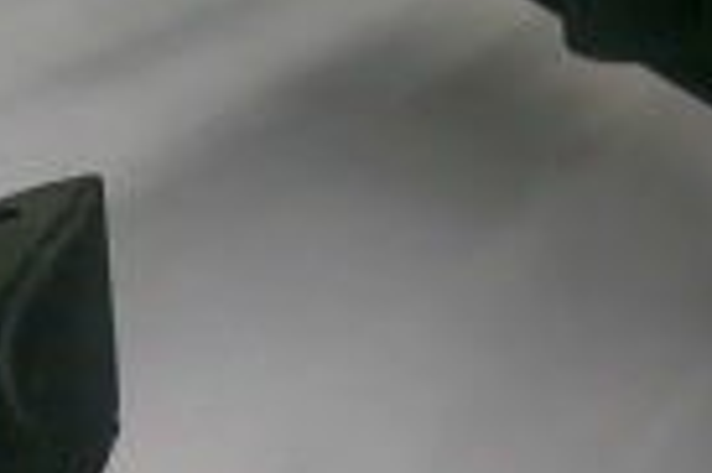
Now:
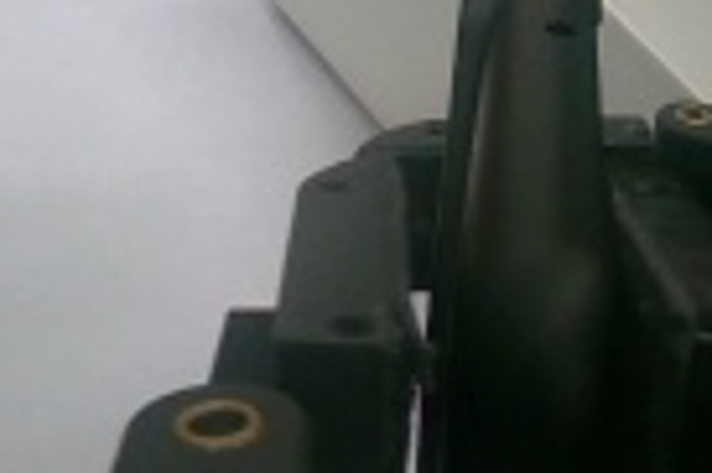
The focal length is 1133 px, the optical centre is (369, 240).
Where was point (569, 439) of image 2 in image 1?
moved
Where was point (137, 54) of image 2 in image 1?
out of view
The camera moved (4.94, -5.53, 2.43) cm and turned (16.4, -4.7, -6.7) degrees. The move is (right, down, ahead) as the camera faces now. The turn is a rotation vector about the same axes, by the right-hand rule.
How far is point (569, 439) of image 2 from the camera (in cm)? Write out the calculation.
Match in image 1: it moved, so can't triangulate
Depth by eye ≈ 8.2 cm
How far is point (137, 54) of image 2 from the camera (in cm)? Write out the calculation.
Match in image 1: out of view, so can't triangulate
Depth by eye ≈ 36.3 cm
